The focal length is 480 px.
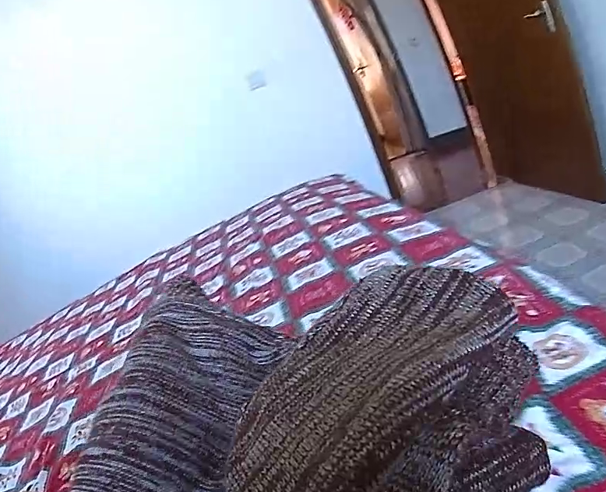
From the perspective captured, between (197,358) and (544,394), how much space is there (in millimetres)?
287

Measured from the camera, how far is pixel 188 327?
7.65 inches

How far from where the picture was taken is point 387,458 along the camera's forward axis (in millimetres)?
86

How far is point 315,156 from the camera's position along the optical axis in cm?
246.6

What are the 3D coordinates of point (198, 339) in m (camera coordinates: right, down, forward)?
(-0.043, 0.037, 0.189)

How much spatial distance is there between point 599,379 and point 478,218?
2.21m

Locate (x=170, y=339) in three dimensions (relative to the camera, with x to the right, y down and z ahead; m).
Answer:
(-0.053, 0.036, 0.186)

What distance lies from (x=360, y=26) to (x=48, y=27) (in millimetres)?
2715

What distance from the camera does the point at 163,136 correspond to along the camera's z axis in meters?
2.31

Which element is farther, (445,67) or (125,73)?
(445,67)

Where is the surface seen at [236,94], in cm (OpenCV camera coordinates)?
(-32.6, -78.2, 234.0)

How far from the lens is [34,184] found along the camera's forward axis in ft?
7.24

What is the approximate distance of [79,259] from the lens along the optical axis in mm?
2323

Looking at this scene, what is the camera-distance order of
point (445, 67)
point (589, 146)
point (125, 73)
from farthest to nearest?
point (445, 67)
point (125, 73)
point (589, 146)

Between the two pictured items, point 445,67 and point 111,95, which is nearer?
point 111,95

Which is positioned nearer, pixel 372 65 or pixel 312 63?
pixel 312 63

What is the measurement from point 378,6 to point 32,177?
3.15 meters

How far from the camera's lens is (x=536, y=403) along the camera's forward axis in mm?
326

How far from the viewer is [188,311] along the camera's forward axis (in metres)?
0.20

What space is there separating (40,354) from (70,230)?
1342mm

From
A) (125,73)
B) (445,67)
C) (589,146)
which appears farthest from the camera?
(445,67)

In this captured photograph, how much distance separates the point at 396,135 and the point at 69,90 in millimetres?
2871

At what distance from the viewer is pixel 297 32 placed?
91.43 inches
